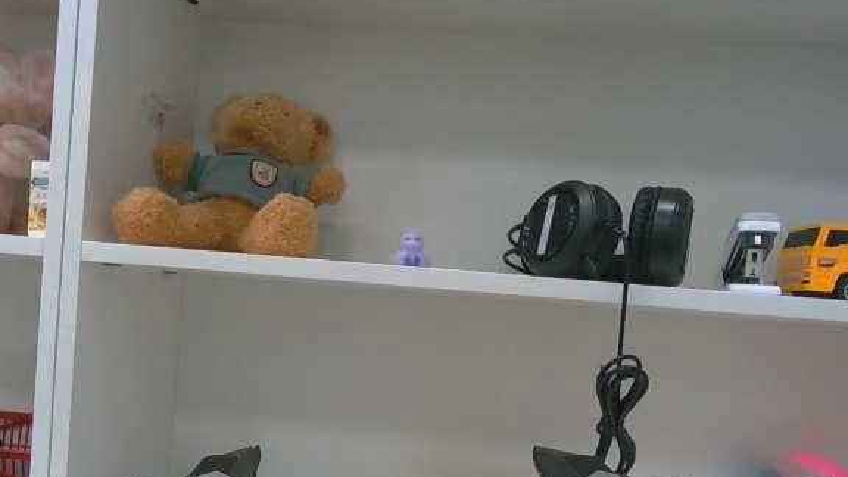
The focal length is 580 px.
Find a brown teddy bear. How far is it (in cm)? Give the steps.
Location: (253, 192)
Edges: (155, 165), (343, 180)
Size in pixels = √((343 - 155)² + (180 - 165)²) = 189 px
Real size ≈ 22.1 cm
Distance from the camera = focal length · real size / size in pixels = 580 · 22.1 / 189 = 67.8 cm
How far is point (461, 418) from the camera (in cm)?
75.2
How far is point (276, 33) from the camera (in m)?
0.756
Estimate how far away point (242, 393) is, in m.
0.776
